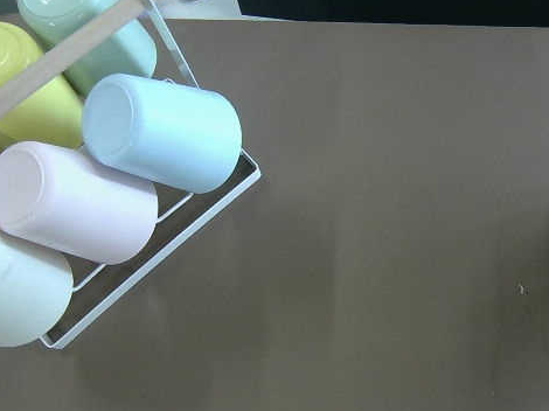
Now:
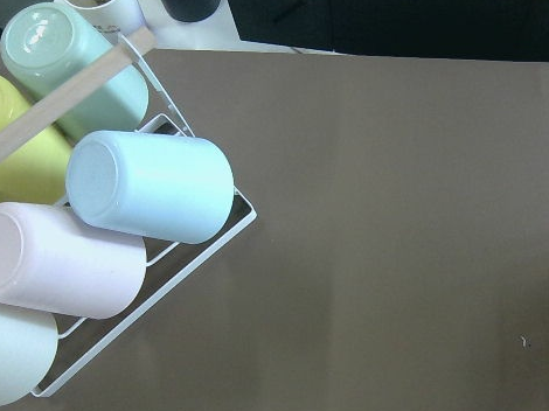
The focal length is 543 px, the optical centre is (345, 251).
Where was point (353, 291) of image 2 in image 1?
[356, 244]
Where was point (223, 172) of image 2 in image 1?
[232, 122]
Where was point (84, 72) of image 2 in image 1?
[99, 19]
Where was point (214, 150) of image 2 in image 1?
[223, 101]
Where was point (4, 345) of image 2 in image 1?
[23, 280]
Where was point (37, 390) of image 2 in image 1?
[49, 340]
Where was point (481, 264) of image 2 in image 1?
[479, 217]
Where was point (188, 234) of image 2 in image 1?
[198, 179]
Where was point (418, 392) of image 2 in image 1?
[421, 339]
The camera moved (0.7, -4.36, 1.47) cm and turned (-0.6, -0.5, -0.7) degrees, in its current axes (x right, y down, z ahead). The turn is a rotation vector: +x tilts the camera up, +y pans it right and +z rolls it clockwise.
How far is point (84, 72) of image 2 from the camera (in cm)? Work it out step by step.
Same point in image 1: (99, 19)
Lens distortion: small
Corrected for the turn = (99, 19) rotated by (0.6, 0.5, 0.7) degrees = (106, 10)
Disparity in y = 10 - 72 = -62 px
Pixels from centre = 10 - 251 = -241 px
Depth = (focal length * move down - pixels from centre * move ahead) / disparity = (543 * (-4.36) - (-241) * 1.47) / (-62) = (-2367.48 - (-354.27)) / (-62) = -2013.21 / (-62) = 32.5 cm
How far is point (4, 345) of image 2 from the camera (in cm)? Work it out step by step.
Same point in image 1: (23, 280)
Lens distortion: small
Corrected for the turn = (23, 280) rotated by (0.6, 0.5, 0.7) degrees = (29, 270)
Disparity in y = 270 - 345 = -75 px
Pixels from centre = 270 - 251 = 19 px
Depth = (focal length * move down - pixels from centre * move ahead) / disparity = (543 * (-4.36) - 19 * 1.47) / (-75) = (-2367.48 - 27.93) / (-75) = -2395.41 / (-75) = 31.9 cm
